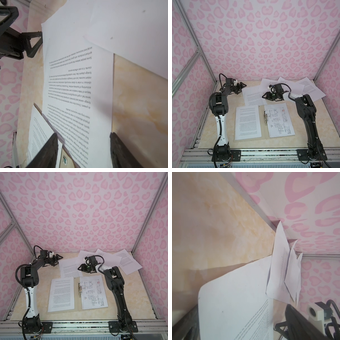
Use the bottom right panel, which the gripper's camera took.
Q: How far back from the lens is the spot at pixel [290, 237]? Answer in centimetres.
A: 44.4 cm.
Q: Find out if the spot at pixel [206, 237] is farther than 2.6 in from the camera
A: Yes.
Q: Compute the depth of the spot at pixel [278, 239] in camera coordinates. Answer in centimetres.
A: 30.8 cm.
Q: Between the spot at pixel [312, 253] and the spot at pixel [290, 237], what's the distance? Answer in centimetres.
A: 40.0 cm.
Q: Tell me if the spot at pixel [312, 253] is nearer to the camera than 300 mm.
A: No.
